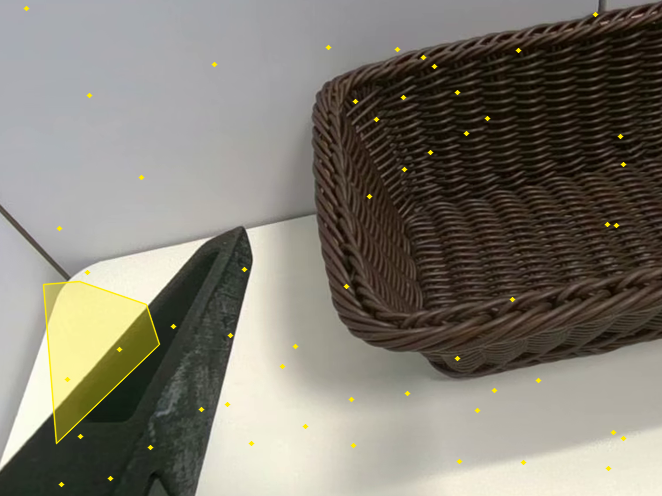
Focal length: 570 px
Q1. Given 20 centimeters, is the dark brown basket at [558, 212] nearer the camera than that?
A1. No.

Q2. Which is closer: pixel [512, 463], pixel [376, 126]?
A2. Pixel [512, 463].

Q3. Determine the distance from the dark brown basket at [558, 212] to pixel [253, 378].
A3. 21.7 centimeters.

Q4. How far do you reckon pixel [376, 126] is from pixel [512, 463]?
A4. 20.8 centimeters.

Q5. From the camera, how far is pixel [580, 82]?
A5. 33.3 centimeters.

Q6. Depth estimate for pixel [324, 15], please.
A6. 32.9 centimeters.

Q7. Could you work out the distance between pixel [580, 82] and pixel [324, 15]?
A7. 15.8 centimeters.

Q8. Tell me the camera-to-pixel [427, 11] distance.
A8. 32.7 centimeters.

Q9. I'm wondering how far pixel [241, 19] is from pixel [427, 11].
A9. 10.6 centimeters.

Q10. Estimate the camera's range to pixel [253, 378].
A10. 34.7 centimeters.

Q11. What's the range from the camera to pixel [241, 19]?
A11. 33.2 centimeters.

